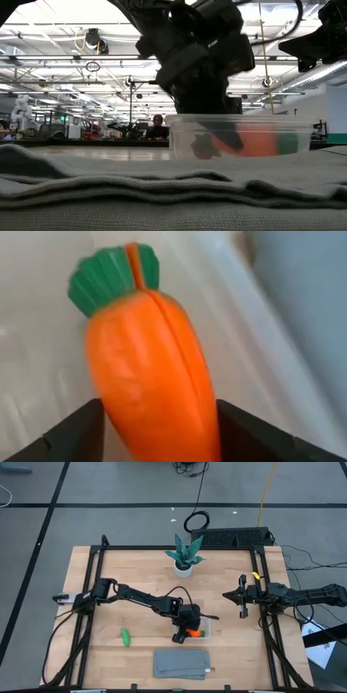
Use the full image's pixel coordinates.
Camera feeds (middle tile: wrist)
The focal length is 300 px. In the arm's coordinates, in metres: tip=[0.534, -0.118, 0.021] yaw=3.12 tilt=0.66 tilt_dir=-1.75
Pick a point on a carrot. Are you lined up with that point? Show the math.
Carrot: pixel (149, 402)
Spot straight below the gripper: (161, 415)
Offset right in the picture ~ -0.007 m
Offset up in the picture ~ 0.001 m
Picture right, in the arm's axes = (cos(yaw), sin(yaw)) = (cos(3.12), sin(3.12)) = (-1.000, 0.022)
Picture up, in the arm's axes = (-sin(yaw), cos(yaw)) = (-0.022, -1.000)
Move = offset right * picture right + offset up * picture up = -0.007 * (-1.000, 0.022) + 0.001 * (-0.022, -1.000) = (0.007, -0.001) m
Target = tip + move = (0.534, -0.118) + (0.007, -0.001) = (0.541, -0.119) m
Length of the move = sqrt(0.007**2 + (-0.001)**2) = 0.007 m
Lined up (within 0.02 m)? 0.007 < 0.02, so yes
